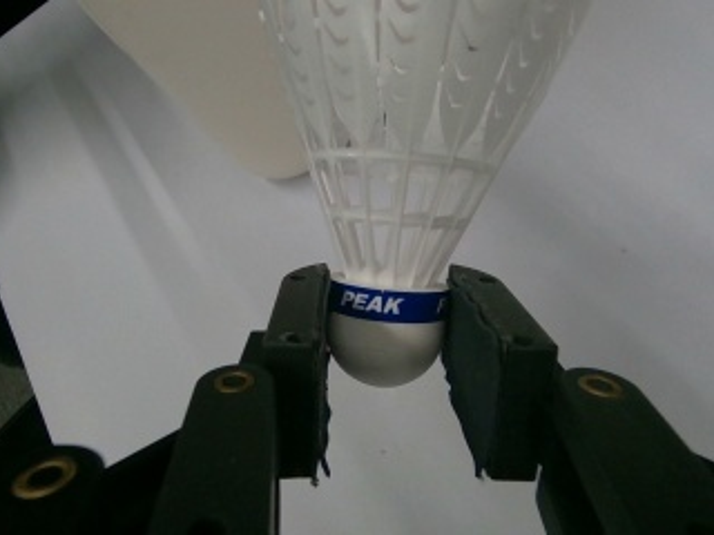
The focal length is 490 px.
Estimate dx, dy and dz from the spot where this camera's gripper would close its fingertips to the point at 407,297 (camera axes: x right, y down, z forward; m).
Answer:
(0.004, -0.001, -0.032)

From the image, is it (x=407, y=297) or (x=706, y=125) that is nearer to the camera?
(x=407, y=297)

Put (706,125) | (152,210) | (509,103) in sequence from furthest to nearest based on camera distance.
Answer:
(152,210) > (706,125) > (509,103)

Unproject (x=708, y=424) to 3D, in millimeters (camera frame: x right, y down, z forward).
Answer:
(123, 55, 173)

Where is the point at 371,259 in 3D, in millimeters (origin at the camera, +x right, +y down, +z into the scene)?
(2, -1, 79)

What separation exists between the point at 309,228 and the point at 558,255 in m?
0.114

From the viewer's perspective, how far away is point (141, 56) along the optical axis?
159 mm

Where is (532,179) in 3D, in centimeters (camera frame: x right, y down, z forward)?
(7.8, -3.9, 22.0)

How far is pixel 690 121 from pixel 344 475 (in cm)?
20.9

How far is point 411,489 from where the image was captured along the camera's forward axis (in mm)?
189

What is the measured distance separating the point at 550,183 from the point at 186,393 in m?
0.192

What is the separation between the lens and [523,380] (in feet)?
0.228

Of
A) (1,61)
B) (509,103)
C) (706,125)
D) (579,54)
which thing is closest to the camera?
(509,103)

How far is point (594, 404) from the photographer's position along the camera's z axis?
62 millimetres

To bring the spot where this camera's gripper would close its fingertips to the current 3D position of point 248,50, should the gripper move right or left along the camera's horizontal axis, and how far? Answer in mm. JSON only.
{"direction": "left", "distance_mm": 42}

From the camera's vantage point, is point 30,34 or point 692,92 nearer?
point 692,92

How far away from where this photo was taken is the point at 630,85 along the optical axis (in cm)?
22.4

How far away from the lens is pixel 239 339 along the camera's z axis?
8.98 inches

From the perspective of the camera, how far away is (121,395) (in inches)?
9.19

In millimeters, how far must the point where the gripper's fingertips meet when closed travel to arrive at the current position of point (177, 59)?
110

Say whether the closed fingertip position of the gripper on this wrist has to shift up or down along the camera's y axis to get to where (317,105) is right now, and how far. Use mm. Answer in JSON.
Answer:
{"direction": "up", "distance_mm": 30}

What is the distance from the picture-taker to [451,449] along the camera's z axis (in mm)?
190

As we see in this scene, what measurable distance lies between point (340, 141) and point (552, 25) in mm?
32

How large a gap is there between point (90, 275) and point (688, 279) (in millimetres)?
285

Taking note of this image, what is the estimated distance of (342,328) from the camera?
0.085 metres

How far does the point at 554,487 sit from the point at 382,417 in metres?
0.138
